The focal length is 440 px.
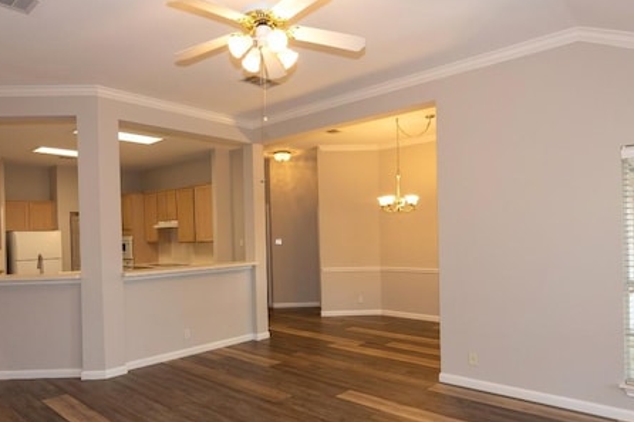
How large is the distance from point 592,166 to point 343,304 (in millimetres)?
4717

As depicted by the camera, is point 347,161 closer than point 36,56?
No

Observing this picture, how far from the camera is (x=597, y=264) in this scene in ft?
10.9

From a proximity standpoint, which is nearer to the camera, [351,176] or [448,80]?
[448,80]

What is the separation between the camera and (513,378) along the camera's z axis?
12.0 feet

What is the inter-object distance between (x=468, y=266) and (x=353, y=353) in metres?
1.88

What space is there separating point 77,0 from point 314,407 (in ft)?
10.8

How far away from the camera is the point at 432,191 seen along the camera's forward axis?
681cm

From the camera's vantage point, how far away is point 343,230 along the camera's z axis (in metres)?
7.46

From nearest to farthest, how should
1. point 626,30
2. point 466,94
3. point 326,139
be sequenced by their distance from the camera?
point 626,30, point 466,94, point 326,139

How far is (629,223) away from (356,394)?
245 cm

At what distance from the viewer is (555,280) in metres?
3.48

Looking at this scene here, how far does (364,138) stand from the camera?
274 inches

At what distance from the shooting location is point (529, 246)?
11.8ft

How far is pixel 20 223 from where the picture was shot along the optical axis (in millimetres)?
7628

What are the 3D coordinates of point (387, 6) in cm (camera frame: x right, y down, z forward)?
(44, -130, 291)

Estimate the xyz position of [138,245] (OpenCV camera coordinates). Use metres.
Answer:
(-3.61, 0.70, 8.76)

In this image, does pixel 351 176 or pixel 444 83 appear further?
pixel 351 176

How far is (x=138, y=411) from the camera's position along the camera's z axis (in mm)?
3404

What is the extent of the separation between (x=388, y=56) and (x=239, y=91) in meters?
1.63

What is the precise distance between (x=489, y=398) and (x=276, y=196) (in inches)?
220

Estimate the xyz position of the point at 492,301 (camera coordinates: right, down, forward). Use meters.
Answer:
(1.48, 0.78, 3.79)

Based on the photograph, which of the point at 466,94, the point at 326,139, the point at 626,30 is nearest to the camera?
the point at 626,30
